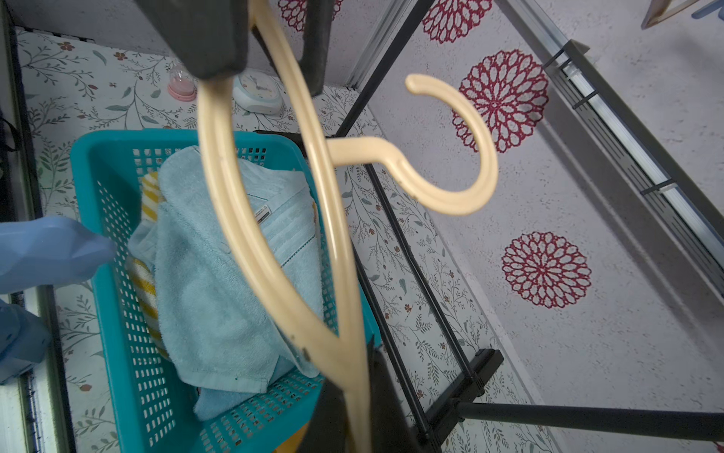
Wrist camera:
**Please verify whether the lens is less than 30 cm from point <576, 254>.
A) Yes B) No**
B) No

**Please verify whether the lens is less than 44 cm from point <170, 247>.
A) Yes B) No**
A) Yes

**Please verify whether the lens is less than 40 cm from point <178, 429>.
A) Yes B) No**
A) Yes

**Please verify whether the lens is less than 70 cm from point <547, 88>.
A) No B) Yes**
B) Yes

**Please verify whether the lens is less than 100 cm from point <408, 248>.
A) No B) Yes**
B) Yes

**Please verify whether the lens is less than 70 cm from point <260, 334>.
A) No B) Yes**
B) Yes

